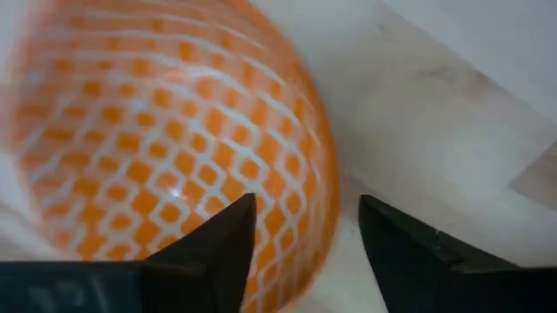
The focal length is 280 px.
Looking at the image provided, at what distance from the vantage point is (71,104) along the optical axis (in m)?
0.140

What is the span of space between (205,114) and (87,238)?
0.091 m

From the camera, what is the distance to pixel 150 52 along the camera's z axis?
13.0 cm

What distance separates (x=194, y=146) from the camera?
0.456 feet

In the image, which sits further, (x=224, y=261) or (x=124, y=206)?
(x=124, y=206)

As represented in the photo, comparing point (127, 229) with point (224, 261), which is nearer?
point (224, 261)

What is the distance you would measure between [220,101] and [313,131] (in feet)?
0.149

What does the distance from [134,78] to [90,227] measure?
8.0 cm

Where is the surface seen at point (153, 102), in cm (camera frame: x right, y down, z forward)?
(-6.3, -2.8, 13.7)

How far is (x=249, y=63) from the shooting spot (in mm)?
125

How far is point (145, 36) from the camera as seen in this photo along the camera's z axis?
127 millimetres

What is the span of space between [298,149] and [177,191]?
66mm

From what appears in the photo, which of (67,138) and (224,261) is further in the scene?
(67,138)

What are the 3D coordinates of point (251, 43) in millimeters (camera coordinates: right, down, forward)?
(-14, -50, 123)

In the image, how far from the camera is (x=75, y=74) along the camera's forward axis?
13.6 centimetres

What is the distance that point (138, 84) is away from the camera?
13.6 cm

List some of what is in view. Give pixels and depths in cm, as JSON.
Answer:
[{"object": "orange lattice bowl", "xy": [157, 130], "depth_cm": 14.1}]

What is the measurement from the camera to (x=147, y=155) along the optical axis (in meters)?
0.143
